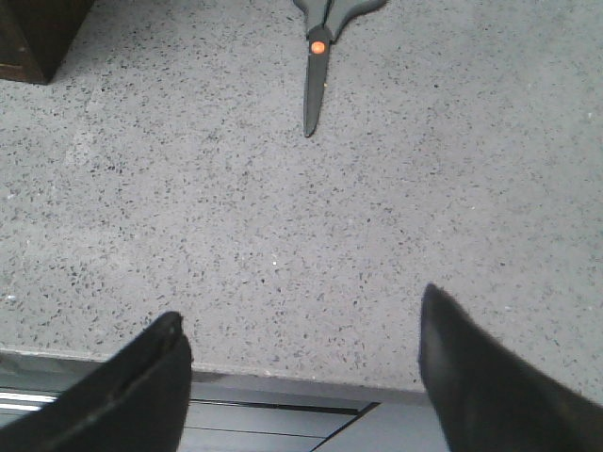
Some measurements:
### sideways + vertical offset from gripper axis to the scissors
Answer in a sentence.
The offset is 0.017 metres right and 0.088 metres up.

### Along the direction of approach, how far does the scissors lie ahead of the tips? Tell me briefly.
The scissors: 0.297 metres.

